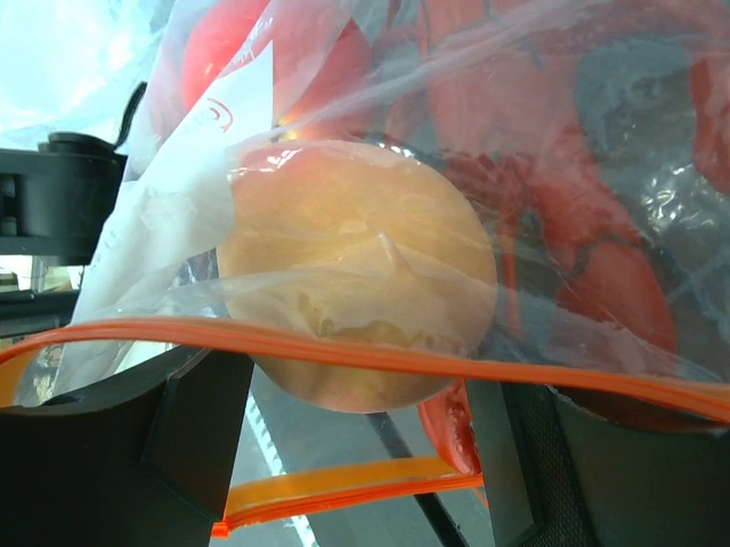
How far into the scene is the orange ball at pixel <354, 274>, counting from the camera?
9.7 centimeters

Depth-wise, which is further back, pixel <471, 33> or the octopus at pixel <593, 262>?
pixel <471, 33>

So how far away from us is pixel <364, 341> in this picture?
9.6 centimeters

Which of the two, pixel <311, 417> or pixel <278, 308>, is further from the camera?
pixel <311, 417>

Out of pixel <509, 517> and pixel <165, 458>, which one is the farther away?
pixel <509, 517>

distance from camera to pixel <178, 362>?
9.8 centimeters

